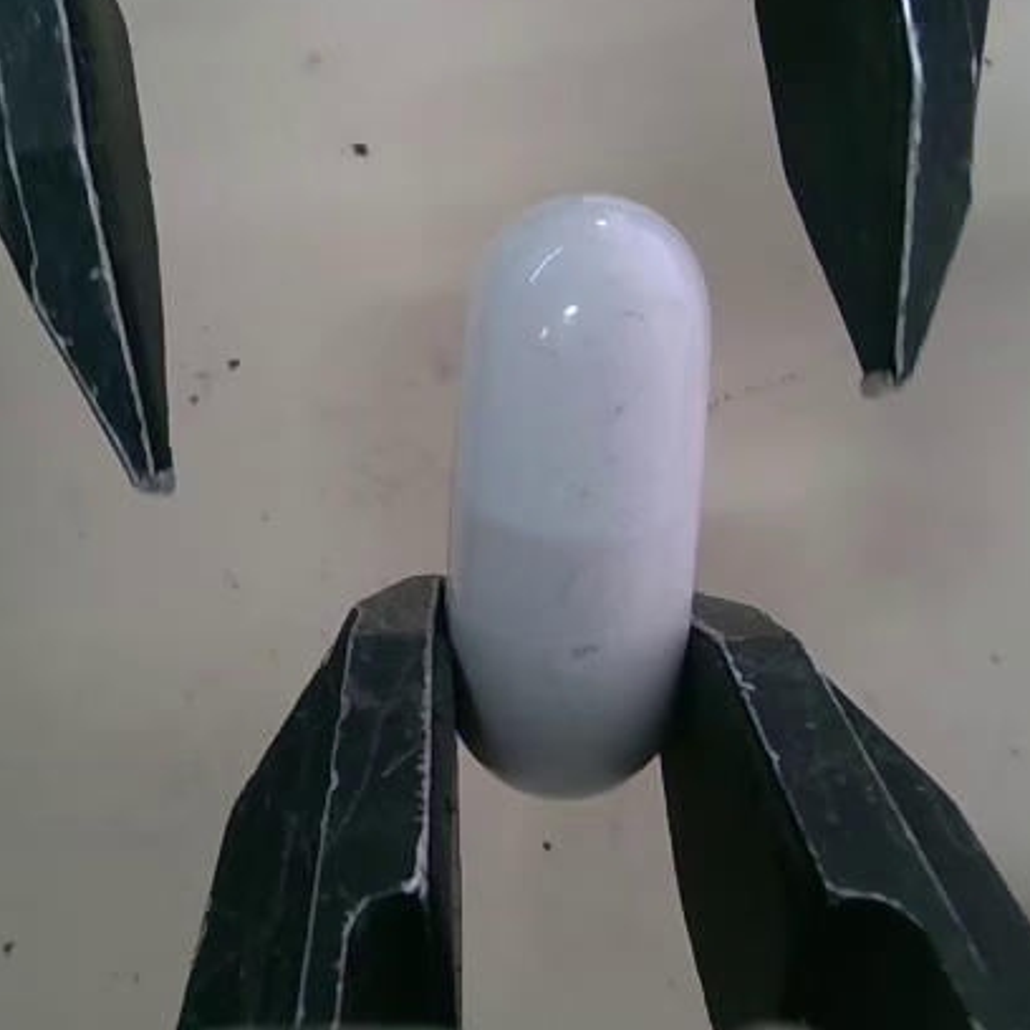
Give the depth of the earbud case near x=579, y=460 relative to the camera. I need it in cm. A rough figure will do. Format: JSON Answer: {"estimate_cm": 8}
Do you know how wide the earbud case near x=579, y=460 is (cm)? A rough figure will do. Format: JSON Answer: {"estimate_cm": 2}
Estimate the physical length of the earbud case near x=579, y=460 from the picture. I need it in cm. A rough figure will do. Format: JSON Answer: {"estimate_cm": 5}
